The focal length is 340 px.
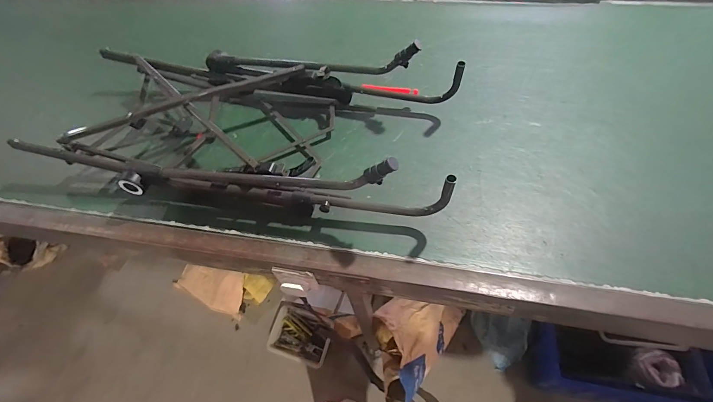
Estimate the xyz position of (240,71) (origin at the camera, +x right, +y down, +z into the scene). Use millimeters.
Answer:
(-320, -359, 946)

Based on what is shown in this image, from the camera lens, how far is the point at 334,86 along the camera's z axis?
85.5 centimetres

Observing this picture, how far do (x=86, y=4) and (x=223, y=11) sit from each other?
547 millimetres

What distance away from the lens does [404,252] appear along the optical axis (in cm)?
66.5

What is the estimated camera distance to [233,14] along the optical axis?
1.271m

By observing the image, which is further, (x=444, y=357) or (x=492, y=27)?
(x=444, y=357)

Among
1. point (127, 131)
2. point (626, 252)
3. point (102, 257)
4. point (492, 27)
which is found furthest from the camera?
point (102, 257)

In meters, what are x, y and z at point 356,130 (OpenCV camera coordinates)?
(0.001, -0.180, 0.872)

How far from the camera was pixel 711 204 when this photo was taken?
0.713 m

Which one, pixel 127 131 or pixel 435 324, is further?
pixel 435 324

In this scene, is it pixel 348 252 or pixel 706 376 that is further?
pixel 706 376

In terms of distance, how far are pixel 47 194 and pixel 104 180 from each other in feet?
0.483

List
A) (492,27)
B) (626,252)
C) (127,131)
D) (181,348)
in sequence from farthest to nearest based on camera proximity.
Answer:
(181,348)
(492,27)
(127,131)
(626,252)

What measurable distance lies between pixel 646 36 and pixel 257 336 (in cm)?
171.6

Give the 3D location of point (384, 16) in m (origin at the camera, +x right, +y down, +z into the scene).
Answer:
(0.091, -0.596, 1.102)

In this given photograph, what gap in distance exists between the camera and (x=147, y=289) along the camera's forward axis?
1.505m

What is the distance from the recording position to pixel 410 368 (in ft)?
3.122

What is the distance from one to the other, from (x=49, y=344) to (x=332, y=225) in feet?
4.970

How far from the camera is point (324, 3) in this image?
1184 mm

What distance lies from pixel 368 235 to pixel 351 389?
782 mm

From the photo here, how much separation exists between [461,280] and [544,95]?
1.920ft

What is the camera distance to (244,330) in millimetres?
1398

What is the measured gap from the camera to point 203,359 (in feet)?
4.408
